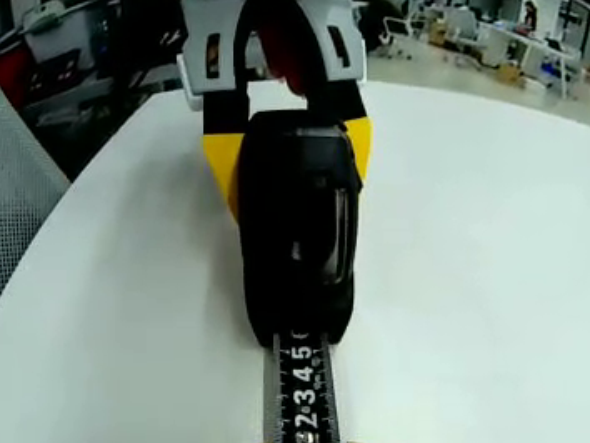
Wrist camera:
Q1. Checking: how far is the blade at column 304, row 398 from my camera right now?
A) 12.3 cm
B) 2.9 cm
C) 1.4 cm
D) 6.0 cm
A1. A

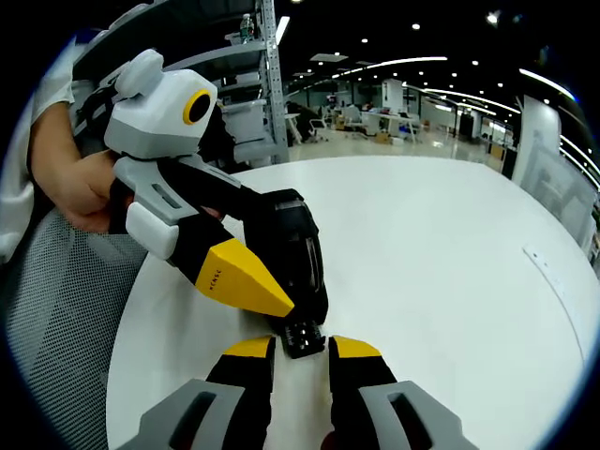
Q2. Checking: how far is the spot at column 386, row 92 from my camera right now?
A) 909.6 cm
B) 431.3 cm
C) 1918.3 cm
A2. B

